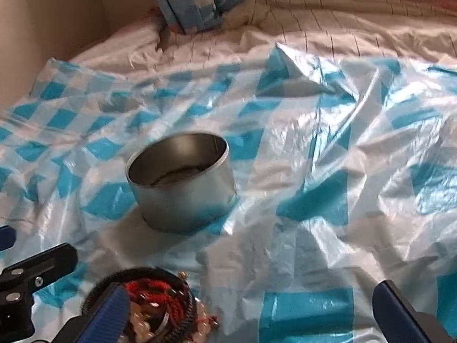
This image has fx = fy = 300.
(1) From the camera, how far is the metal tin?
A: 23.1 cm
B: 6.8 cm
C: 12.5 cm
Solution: A
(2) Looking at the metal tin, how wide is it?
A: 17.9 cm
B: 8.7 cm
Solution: B
